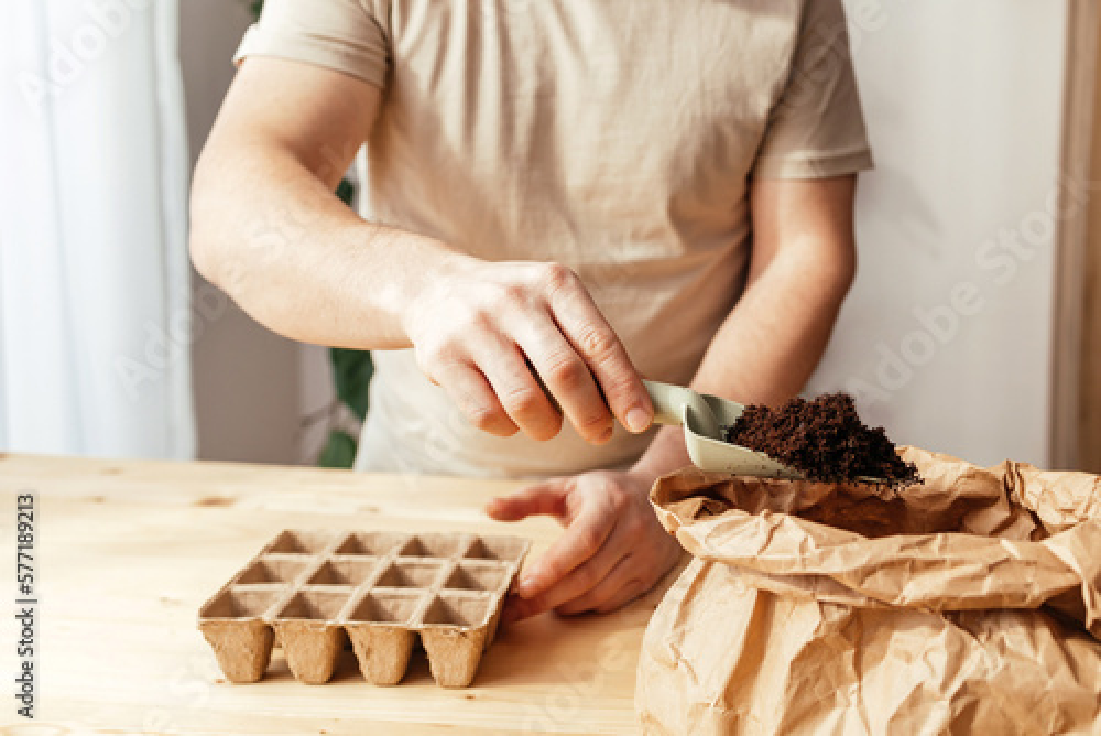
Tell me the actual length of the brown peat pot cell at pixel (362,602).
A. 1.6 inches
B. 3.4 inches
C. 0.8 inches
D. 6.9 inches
D
